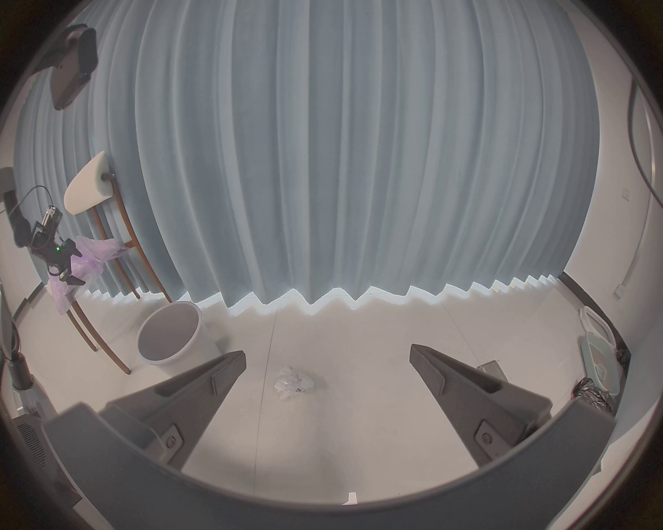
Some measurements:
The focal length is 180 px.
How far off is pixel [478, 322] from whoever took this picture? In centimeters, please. It's roughly 67.5cm from the lens.
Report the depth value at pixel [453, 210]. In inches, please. Roughly 22.1in.
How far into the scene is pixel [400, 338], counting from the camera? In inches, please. That's 25.7in.
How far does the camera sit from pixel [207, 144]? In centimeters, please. About 43.2cm.
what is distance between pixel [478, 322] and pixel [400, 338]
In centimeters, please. It's about 42.5cm.
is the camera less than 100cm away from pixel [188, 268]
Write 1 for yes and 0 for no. 1
